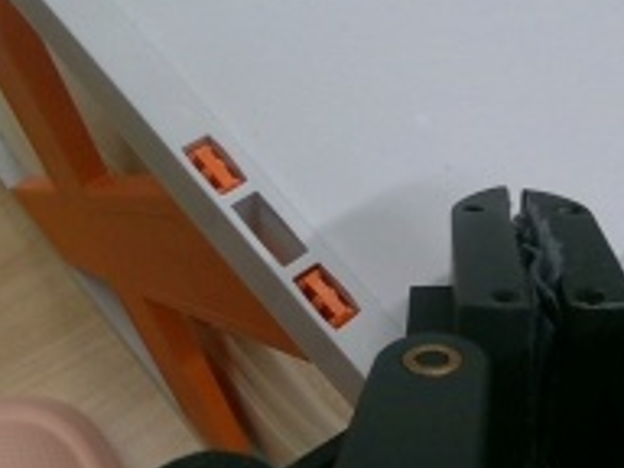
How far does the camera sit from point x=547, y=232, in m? ~0.088 metres
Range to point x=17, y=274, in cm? ~28.0 centimetres
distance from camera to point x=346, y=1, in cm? ~13.4 centimetres
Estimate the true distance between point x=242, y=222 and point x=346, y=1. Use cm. ~5.3 centimetres
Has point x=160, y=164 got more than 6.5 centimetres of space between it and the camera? yes
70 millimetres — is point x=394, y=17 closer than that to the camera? no
